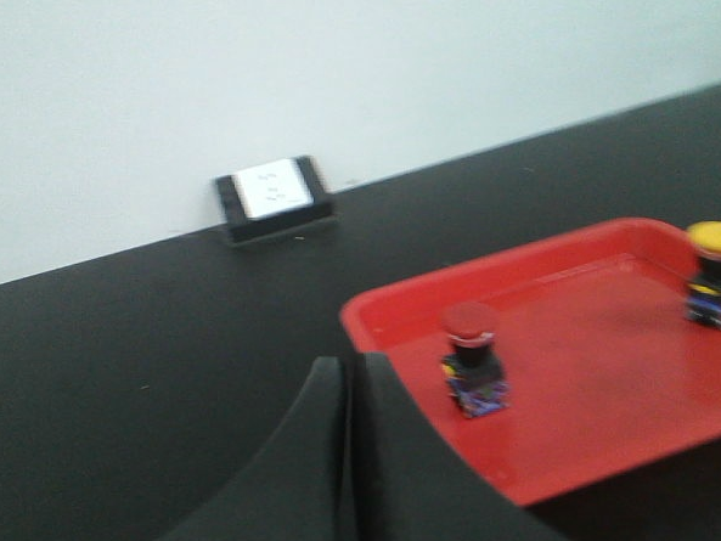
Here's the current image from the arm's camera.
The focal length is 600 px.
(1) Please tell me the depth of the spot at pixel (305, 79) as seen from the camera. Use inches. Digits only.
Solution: 33.1
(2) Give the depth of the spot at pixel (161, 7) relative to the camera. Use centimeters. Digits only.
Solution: 74.6
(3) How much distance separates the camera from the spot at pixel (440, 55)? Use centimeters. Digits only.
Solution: 88.7
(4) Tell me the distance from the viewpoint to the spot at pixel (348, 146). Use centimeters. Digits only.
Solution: 90.2
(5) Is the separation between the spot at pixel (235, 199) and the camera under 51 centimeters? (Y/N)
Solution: N
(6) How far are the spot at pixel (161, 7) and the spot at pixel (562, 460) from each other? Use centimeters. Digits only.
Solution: 68.6
